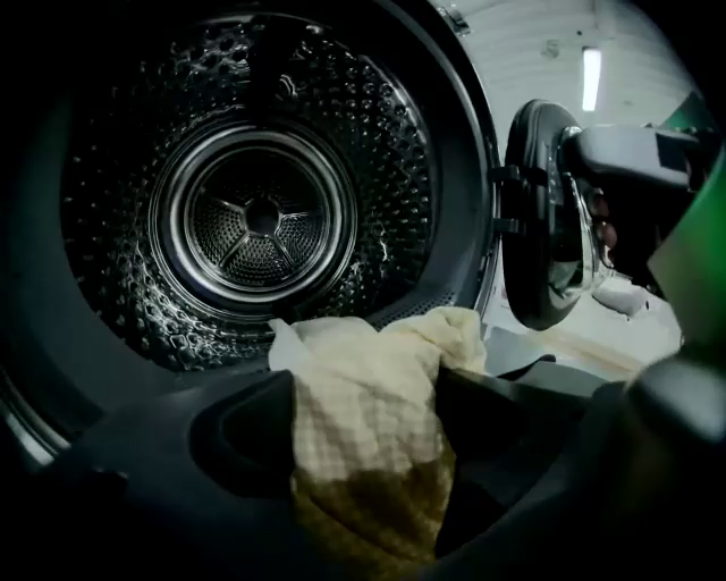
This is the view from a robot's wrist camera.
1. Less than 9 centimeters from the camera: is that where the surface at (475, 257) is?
no
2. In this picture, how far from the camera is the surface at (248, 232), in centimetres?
40.2
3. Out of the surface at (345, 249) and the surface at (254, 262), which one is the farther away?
surface at (345, 249)
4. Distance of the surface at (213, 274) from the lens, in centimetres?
36.8
